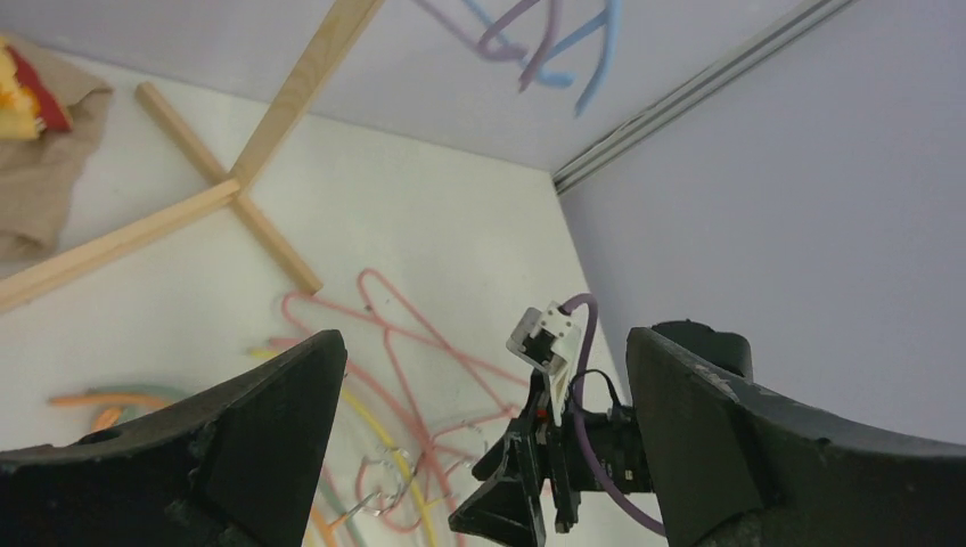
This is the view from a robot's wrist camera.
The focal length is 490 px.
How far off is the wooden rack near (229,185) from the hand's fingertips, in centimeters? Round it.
Roughly 44cm.
